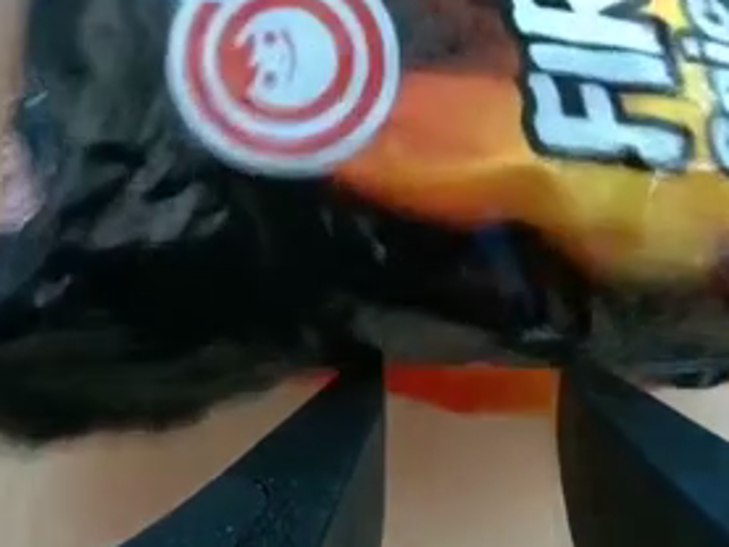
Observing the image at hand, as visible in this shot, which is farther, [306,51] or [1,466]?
[1,466]

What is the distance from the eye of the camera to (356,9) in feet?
0.297

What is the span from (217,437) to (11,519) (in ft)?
0.107

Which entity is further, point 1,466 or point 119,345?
point 1,466

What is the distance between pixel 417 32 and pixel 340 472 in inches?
1.86

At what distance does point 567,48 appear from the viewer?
96 mm

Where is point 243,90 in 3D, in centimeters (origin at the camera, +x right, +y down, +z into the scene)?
(-1.2, -1.8, 8.6)

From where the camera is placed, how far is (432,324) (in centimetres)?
9.1

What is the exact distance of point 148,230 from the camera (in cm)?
8.1

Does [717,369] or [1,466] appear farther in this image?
[1,466]

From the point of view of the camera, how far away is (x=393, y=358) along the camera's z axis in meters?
0.102

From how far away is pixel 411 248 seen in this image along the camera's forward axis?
3.44 inches

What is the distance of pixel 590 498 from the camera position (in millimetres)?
91

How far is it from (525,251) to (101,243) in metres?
0.042

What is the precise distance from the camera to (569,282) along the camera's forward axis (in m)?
0.091

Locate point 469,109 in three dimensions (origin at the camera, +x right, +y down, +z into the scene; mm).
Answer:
(11, -18, 90)

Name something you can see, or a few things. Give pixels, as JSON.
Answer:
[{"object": "orange packet", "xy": [446, 387]}]

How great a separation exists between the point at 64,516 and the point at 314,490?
7.6cm
